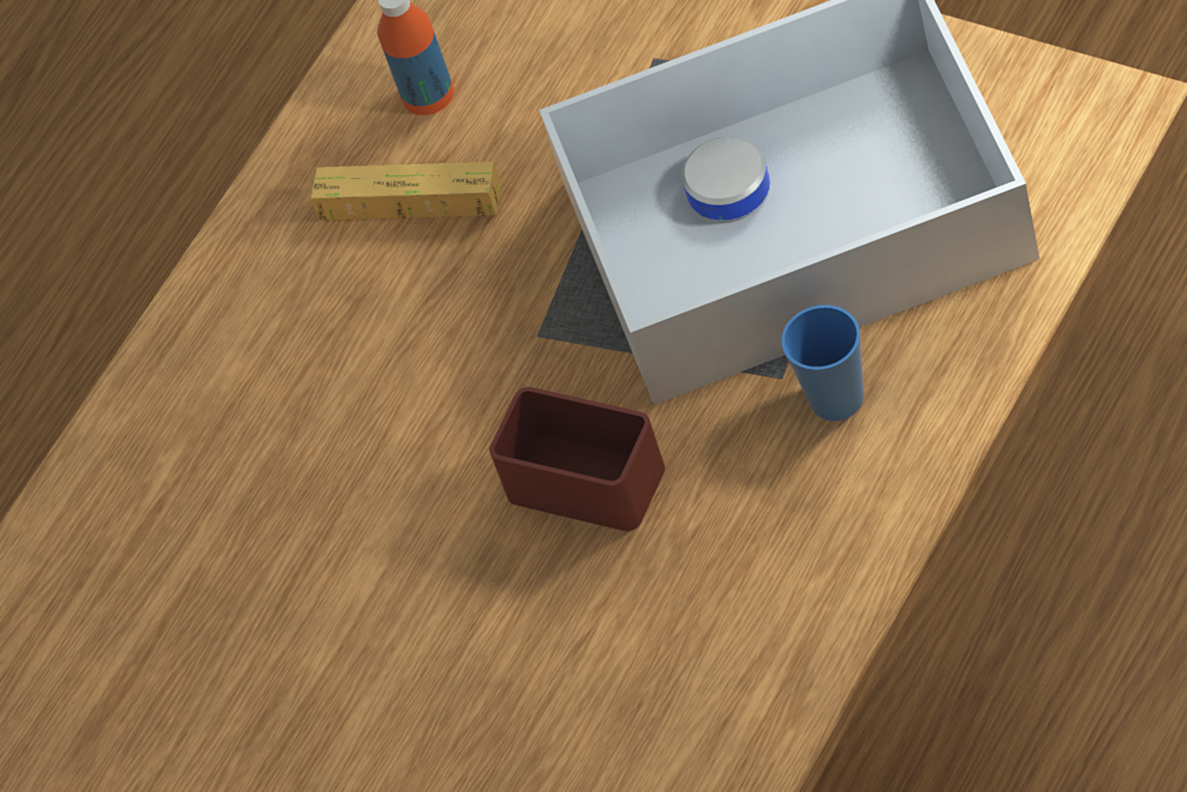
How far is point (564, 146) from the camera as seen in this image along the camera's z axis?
414.6cm

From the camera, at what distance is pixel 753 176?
4109 mm

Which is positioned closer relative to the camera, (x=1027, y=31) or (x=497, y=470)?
(x=497, y=470)

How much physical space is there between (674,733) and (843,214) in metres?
0.598

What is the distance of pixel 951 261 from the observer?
157.11 inches

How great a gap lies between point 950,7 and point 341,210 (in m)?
1.188

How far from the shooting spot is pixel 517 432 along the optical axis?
397.5 cm

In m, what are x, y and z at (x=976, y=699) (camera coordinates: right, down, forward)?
(0.420, 0.333, 4.559)

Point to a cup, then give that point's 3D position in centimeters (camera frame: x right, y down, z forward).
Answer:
(826, 360), at (22.3, -3.4, 397.4)

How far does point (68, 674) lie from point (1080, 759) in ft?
3.797

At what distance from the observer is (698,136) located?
419.6cm

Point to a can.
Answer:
[725,178]

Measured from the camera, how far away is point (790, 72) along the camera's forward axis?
416.5 cm

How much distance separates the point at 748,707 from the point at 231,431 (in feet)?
2.081

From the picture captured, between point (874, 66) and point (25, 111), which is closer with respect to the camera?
point (874, 66)

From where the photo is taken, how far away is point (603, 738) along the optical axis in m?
3.814

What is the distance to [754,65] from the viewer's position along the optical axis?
414.0 cm

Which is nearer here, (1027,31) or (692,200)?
(692,200)

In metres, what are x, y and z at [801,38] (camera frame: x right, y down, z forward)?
(0.207, -0.355, 4.131)
